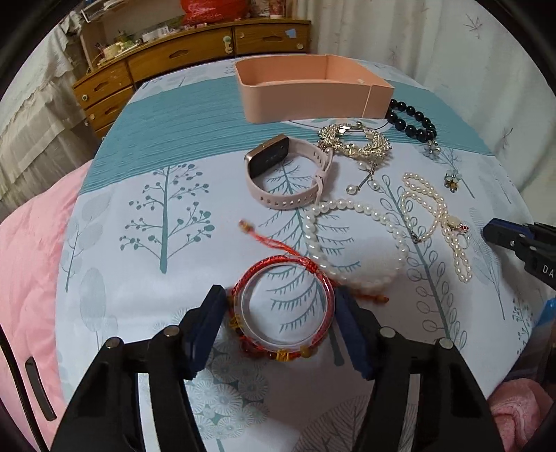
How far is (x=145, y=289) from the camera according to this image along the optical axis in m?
0.125

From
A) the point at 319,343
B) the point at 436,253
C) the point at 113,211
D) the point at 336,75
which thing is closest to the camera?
the point at 319,343

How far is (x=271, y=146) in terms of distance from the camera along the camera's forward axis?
15.5cm

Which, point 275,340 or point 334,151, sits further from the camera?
point 334,151

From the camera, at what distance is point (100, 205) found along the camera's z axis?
0.526ft

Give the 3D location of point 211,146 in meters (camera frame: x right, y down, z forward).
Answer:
(-0.064, -0.088, 0.190)

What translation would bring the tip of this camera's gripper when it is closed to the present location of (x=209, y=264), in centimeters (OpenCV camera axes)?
(-4.4, -1.6, 0.4)

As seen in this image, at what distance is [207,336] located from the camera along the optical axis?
0.085 m

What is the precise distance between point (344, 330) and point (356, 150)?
0.150 m

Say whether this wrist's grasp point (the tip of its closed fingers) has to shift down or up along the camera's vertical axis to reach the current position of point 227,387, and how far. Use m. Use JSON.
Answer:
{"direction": "down", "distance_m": 0.053}

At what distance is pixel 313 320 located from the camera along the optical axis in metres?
0.118

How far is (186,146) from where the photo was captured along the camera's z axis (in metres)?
0.193

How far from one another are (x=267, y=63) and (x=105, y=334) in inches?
14.40

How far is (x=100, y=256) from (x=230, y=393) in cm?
14.8

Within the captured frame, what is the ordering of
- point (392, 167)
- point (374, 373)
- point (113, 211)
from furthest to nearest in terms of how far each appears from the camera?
point (392, 167) → point (113, 211) → point (374, 373)

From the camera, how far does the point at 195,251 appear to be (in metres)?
0.138

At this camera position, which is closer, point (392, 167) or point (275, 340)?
point (275, 340)

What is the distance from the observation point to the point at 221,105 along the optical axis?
232 millimetres

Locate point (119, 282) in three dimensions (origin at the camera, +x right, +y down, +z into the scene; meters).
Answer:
(-0.118, 0.035, 0.126)

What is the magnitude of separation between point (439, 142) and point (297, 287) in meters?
0.280

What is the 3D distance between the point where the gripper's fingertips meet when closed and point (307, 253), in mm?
31

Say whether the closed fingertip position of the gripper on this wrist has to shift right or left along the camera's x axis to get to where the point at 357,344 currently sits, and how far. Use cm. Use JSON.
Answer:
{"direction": "right", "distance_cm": 3.4}

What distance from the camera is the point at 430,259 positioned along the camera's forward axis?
133mm

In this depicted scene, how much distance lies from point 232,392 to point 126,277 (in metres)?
0.109

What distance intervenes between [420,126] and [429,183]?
5.02 inches

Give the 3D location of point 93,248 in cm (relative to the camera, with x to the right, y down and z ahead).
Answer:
(-16.3, 1.1, 13.9)

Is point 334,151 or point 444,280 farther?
point 334,151
